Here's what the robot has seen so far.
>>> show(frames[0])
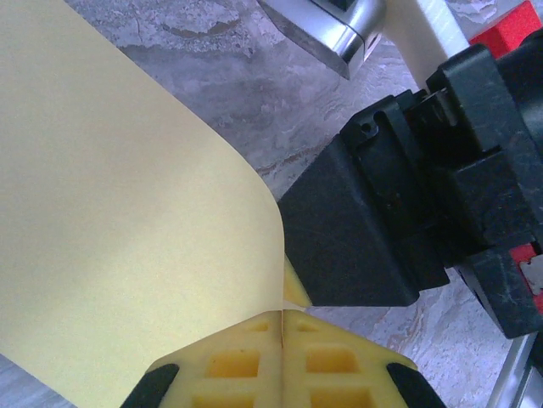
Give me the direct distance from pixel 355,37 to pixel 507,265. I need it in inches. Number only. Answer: 3.2
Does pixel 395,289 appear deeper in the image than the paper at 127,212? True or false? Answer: false
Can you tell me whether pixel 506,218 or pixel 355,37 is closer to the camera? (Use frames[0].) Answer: pixel 506,218
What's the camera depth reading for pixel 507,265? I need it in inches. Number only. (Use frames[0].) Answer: 3.2
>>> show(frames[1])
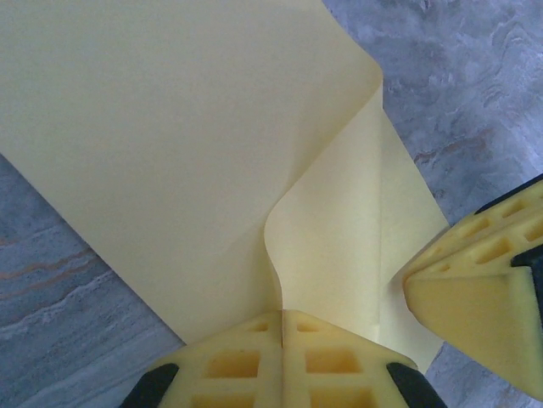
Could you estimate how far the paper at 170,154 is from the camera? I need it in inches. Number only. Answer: 3.3
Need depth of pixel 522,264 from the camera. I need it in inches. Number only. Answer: 2.9
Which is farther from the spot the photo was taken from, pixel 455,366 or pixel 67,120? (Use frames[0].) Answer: pixel 455,366
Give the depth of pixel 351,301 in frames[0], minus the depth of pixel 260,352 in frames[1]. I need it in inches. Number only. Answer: 1.7
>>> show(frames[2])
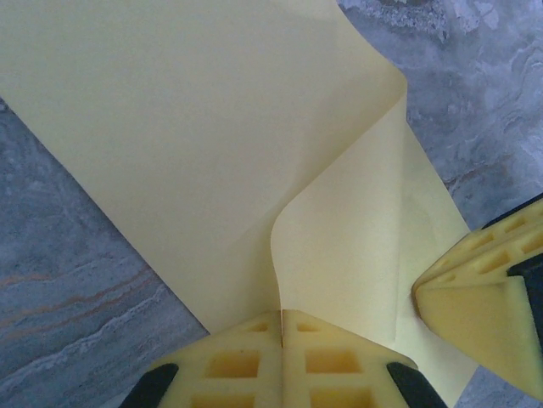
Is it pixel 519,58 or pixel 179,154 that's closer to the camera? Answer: pixel 179,154
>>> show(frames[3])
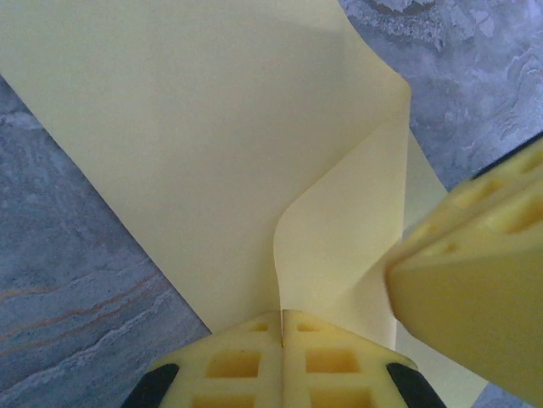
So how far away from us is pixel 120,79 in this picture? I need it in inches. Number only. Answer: 3.2
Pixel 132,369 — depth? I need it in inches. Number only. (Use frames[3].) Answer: 3.1
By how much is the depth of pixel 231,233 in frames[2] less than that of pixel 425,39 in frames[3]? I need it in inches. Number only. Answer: 1.6
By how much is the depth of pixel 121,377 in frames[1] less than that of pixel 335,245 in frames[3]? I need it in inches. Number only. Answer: 1.1
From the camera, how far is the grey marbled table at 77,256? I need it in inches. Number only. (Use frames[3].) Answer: 3.0
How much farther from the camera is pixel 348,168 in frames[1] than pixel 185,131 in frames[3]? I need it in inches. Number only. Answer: 0.8
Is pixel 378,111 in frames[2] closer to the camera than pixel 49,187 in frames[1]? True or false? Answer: false
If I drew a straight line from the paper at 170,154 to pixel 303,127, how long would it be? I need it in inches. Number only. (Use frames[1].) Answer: 1.6
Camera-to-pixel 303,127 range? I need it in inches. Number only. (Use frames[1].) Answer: 4.0
